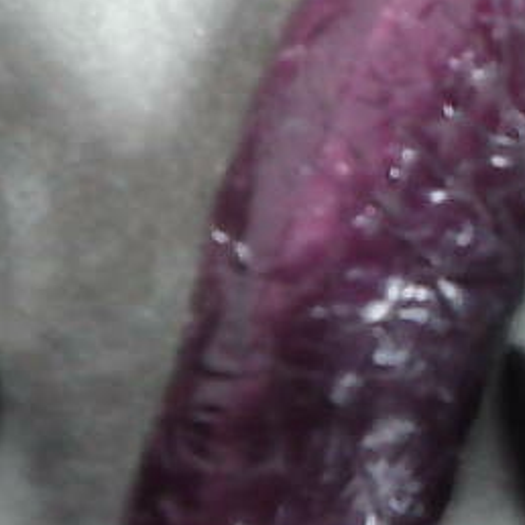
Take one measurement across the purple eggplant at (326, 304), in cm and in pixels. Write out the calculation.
Real span ≈ 3.8 cm
Edge pixels: (202, 267), (492, 355)
Apparent span = sqrt((492 - 202)^2 + (355 - 267)^2) = 303 px
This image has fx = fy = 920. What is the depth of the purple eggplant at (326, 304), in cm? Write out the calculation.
Distance from the camera = focal length * real span / apparent span = 920 * 3.8 / 303 = 11.5 cm
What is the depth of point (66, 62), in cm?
14.4
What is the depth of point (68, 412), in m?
0.141
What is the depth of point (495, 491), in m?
0.145
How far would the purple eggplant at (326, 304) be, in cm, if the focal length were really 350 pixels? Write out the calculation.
Distance from the camera = focal length * real span / apparent span = 350 * 3.8 / 303 = 4.4 cm
